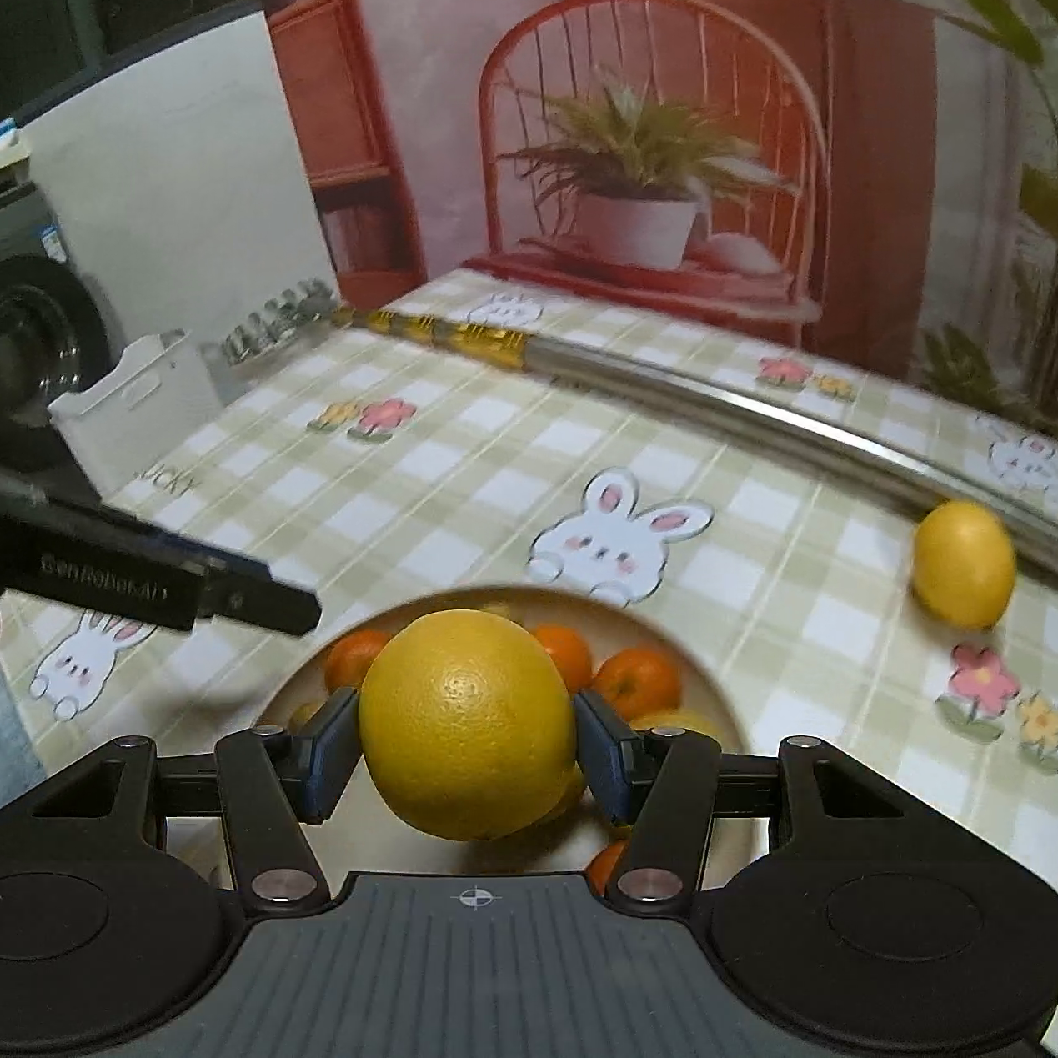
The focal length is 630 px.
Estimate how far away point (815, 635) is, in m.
0.280
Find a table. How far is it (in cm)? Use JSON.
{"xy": [414, 490], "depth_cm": 41.3}
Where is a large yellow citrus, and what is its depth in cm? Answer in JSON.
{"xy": [468, 721], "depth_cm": 11.8}
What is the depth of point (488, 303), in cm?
63.7
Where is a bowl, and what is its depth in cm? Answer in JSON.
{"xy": [718, 704], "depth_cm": 23.9}
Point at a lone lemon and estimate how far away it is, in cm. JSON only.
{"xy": [965, 561], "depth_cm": 23.6}
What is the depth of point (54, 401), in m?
1.211
